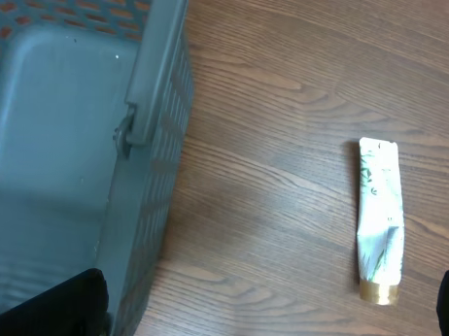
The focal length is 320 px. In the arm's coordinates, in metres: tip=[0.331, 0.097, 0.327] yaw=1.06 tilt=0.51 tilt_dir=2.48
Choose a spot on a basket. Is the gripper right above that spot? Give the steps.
Basket: pixel (44, 175)
Where the gripper would land: (246, 211)
Error right in the image ≈ -0.259 m
Error up in the image ≈ 0.044 m
Image right, in the arm's axes = (cos(yaw), sin(yaw)) = (cos(1.06), sin(1.06)) = (0.489, 0.872)
Image up, in the arm's axes = (-sin(yaw), cos(yaw)) = (-0.872, 0.489)
Move = error right × image right + error up × image up = -0.259 × (0.489, 0.872) + 0.044 × (-0.872, 0.489) = (-0.165, -0.204) m
Target = tip + move = (0.331, 0.097) + (-0.165, -0.204) = (0.166, -0.107) m
Distance to move = √((-0.165)² + (-0.204)²) = 0.262 m
Lined up (within 0.02 m)? 0.262 ≥ 0.02, so no
